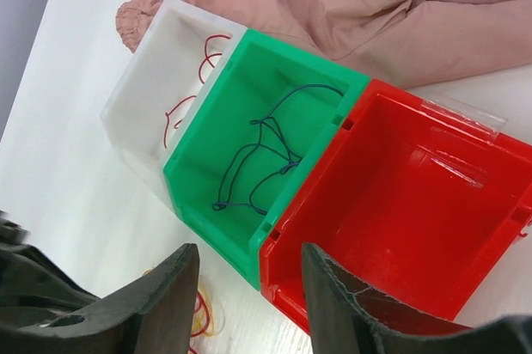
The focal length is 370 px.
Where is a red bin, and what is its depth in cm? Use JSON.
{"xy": [424, 191], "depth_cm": 28.8}
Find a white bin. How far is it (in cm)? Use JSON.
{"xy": [161, 79], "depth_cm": 40.5}
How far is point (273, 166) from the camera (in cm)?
36.0
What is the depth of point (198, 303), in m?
0.377
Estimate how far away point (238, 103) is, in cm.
33.2
